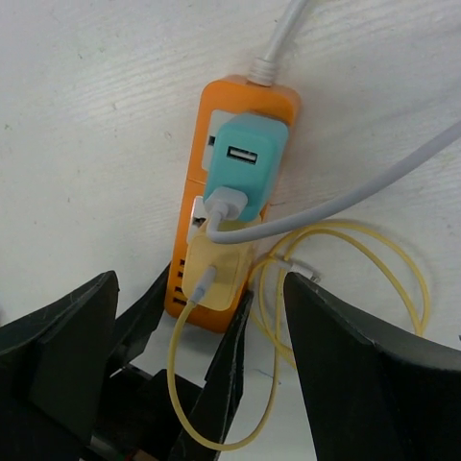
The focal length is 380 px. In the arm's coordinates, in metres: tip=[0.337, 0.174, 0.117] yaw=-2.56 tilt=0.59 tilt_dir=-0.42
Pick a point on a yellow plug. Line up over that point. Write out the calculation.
Yellow plug: at (230, 259)
Going straight down, the gripper lands at: (226, 247)
Offset right in the image ≈ 0.001 m
Offset up in the image ≈ -0.007 m
Image right, in the arm's axes = (cos(yaw), sin(yaw)) = (cos(-2.56), sin(-2.56)) = (-0.836, -0.549)
Image up, in the arm's axes = (-sin(yaw), cos(yaw)) = (0.549, -0.836)
Move = offset right · image right + offset up · image up = 0.001 · (-0.836, -0.549) + (-0.007) · (0.549, -0.836) = (-0.005, 0.005) m
New position = tip + move = (0.337, 0.174) + (-0.005, 0.005) = (0.332, 0.179) m
Distance to move = √((-0.005)² + 0.005²) = 0.007 m
Lined up before moving (within 0.02 m)? 0.007 < 0.02, so yes
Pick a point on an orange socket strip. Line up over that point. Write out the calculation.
Orange socket strip: at (232, 95)
Going straight down, the gripper lands at: (226, 247)
Offset right in the image ≈ -0.009 m
Offset up in the image ≈ 0.067 m
Image right, in the arm's axes = (cos(yaw), sin(yaw)) = (cos(-2.56), sin(-2.56)) = (-0.836, -0.549)
Image up, in the arm's axes = (-sin(yaw), cos(yaw)) = (0.549, -0.836)
Move = offset right · image right + offset up · image up = -0.009 · (-0.836, -0.549) + 0.067 · (0.549, -0.836) = (0.044, -0.051) m
New position = tip + move = (0.337, 0.174) + (0.044, -0.051) = (0.381, 0.123) m
Distance to move = √(0.044² + (-0.051)²) = 0.067 m
Lined up before moving (within 0.02 m)? 0.067 ≥ 0.02, so no
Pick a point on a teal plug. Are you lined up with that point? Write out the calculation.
Teal plug: at (250, 143)
Going straight down, the gripper lands at: (226, 247)
Offset right in the image ≈ 0.009 m
Offset up in the image ≈ 0.049 m
Image right, in the arm's axes = (cos(yaw), sin(yaw)) = (cos(-2.56), sin(-2.56)) = (-0.836, -0.549)
Image up, in the arm's axes = (-sin(yaw), cos(yaw)) = (0.549, -0.836)
Move = offset right · image right + offset up · image up = 0.009 · (-0.836, -0.549) + 0.049 · (0.549, -0.836) = (0.019, -0.046) m
New position = tip + move = (0.337, 0.174) + (0.019, -0.046) = (0.356, 0.128) m
Distance to move = √(0.019² + (-0.046)²) = 0.050 m
Lined up (within 0.02 m)? 0.050 ≥ 0.02, so no
